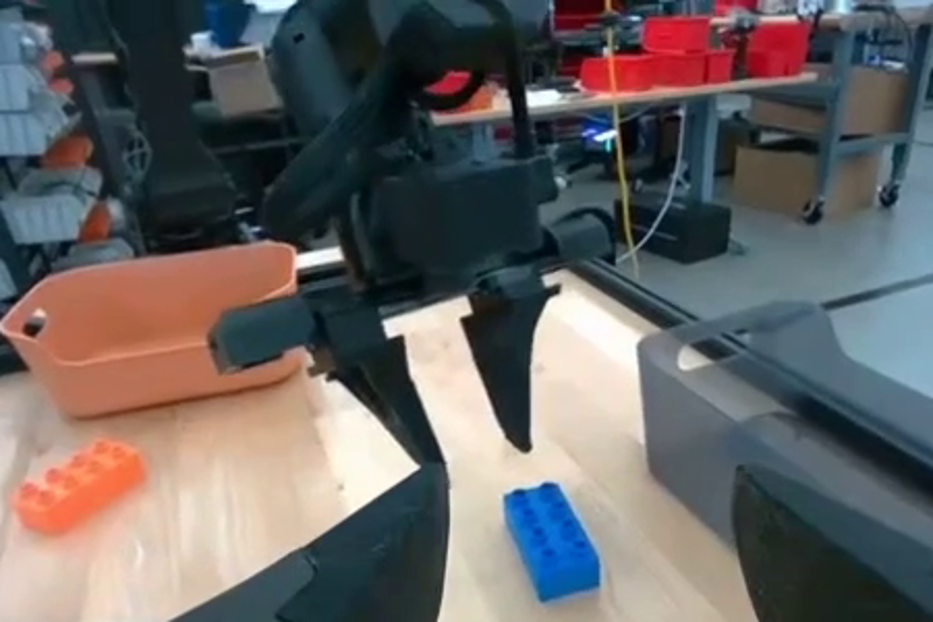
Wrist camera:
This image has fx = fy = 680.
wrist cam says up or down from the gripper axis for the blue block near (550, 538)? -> down
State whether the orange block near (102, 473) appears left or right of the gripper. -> left
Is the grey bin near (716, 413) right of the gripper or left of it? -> right
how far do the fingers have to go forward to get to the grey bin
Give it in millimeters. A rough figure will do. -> 201
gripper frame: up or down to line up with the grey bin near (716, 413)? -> down
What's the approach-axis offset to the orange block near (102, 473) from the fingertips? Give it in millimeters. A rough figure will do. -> 266
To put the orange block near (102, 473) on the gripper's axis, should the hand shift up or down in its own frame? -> down
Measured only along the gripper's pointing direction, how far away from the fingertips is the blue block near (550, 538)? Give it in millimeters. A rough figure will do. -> 194
